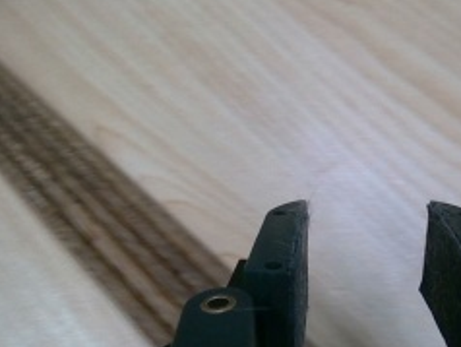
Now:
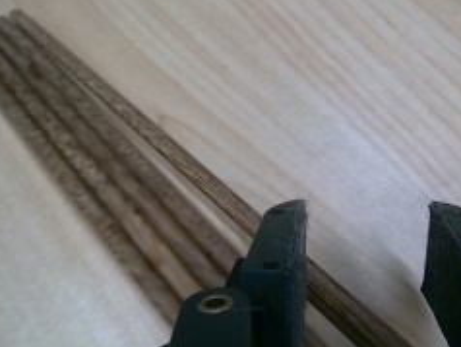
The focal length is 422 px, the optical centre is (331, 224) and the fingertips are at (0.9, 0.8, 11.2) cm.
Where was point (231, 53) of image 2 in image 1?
[156, 74]
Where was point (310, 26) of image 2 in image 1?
[223, 50]
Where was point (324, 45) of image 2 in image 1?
[233, 66]
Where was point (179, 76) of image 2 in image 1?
[112, 95]
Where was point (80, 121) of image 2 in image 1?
[28, 133]
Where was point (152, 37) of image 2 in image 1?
[90, 63]
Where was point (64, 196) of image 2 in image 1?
[16, 192]
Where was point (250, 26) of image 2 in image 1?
[173, 52]
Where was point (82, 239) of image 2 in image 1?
[32, 224]
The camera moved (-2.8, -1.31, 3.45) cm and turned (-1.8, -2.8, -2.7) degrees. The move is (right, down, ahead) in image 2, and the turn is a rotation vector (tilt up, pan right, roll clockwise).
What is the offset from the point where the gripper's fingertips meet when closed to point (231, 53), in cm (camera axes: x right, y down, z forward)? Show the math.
Same point in image 1: (156, 74)
Lens distortion: small
With the camera's turn undone = (156, 74) rotated by (1.8, 2.8, 2.7) degrees = (185, 54)
Shift in x = 185 - 231 = -46 px
Pixels from centre = 185 - 331 = -146 px
Depth = (focal length · move right - pixels from centre · move ahead) / shift = (422 · (-2.8) - (-146) · 3.45) / (-46) = (-1181.6 - (-503.7)) / (-46) = -677.9 / (-46) = 14.7 cm
Right of the camera = (x - centre x) · depth / focal length = (231 - 331) · 14.7 / 422 = -3.5 cm
Down from the camera = (y - centre y) · depth / focal length = (53 - 224) · 14.7 / 422 = -6.0 cm
Offset = (right, down, depth) - fingertips = (-3.5, -6.0, 14.7) - (0.9, 0.8, 11.2) = (-4.4, -6.8, 3.5) cm
Between the fingers? no
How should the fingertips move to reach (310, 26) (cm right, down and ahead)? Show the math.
Same point in image 1: (223, 50)
Lens distortion: small
With the camera's turn undone = (223, 50) rotated by (1.8, 2.8, 2.7) degrees = (252, 32)
Shift in x = 252 - 310 = -58 px
Pixels from centre = 252 - 331 = -79 px
Depth = (focal length · move right - pixels from centre · move ahead) / shift = (422 · (-2.8) - (-79) · 3.45) / (-58) = (-1181.6 - (-272.55)) / (-58) = -909.05 / (-58) = 15.7 cm
Right of the camera = (x - centre x) · depth / focal length = (310 - 331) · 15.7 / 422 = -0.8 cm
Down from the camera = (y - centre y) · depth / focal length = (26 - 224) · 15.7 / 422 = -7.4 cm
Offset = (right, down, depth) - fingertips = (-0.8, -7.4, 15.7) - (0.9, 0.8, 11.2) = (-1.7, -8.2, 4.5) cm
Between the fingers? no
